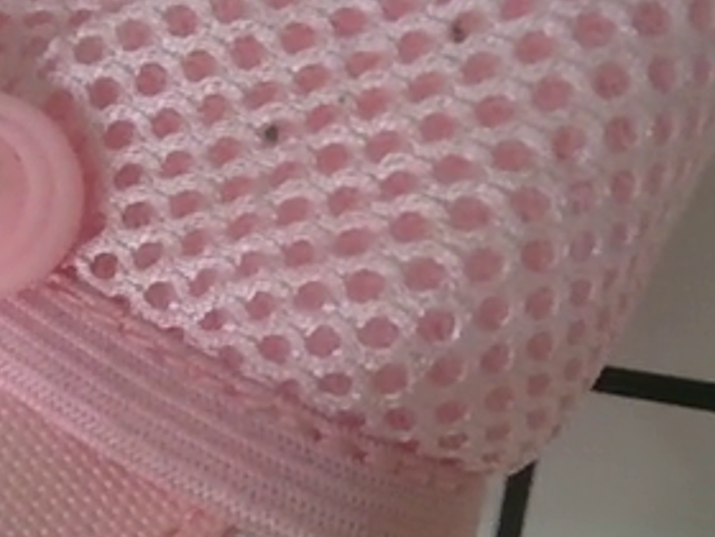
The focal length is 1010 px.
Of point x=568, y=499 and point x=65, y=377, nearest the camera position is point x=65, y=377.
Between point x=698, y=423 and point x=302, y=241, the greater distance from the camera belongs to point x=698, y=423.
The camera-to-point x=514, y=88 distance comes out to 0.068 meters.
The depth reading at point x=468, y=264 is 0.068 meters.
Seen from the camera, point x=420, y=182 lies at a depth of 0.068 meters.
